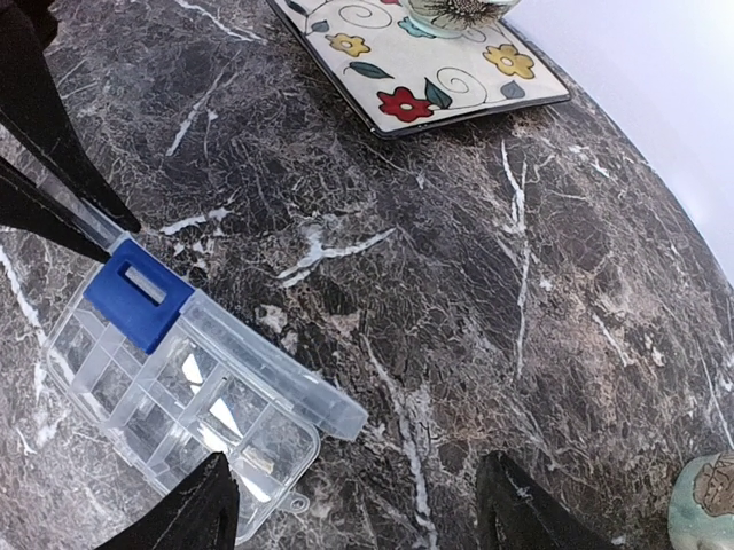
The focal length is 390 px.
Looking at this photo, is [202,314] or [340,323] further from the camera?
[340,323]

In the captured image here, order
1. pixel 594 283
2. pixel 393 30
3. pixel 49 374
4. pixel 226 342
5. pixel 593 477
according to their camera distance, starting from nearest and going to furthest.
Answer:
pixel 226 342
pixel 49 374
pixel 593 477
pixel 594 283
pixel 393 30

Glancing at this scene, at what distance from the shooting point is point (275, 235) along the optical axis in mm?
205

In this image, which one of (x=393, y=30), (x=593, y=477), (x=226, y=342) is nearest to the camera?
(x=226, y=342)

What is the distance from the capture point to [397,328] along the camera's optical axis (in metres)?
0.195

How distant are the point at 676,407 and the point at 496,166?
0.715ft

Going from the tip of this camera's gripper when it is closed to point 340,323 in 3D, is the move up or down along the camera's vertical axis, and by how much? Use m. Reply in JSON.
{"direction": "up", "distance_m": 0.029}

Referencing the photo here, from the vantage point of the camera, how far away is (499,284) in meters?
0.216

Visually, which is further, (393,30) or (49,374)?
(393,30)

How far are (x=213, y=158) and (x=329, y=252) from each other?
9.3 cm

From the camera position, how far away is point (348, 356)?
0.609 feet

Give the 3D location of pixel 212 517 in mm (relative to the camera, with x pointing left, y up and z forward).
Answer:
(35, -58, 78)

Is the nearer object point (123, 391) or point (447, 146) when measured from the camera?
point (123, 391)

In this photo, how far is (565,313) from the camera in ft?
0.709

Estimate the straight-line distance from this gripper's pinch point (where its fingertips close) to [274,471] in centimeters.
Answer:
8.1

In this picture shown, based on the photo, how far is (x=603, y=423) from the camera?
7.54 inches

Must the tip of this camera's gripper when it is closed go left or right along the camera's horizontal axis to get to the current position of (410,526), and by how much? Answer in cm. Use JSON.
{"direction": "right", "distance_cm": 2.5}

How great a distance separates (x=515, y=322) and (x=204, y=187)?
0.192 meters

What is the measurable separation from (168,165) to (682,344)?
0.381 metres

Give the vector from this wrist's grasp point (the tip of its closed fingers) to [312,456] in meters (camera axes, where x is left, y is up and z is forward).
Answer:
(0.020, -0.029, 0.069)

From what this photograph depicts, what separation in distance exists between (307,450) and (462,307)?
0.109 meters

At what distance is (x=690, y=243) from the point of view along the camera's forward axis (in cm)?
27.1

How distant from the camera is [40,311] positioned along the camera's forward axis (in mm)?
164

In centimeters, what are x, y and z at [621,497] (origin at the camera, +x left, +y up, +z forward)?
(-16.0, -13.4, 17.3)

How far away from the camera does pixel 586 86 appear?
1.148 ft

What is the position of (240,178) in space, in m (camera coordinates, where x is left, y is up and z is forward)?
(0.067, 0.057, 0.216)

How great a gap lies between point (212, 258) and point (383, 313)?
0.092 m
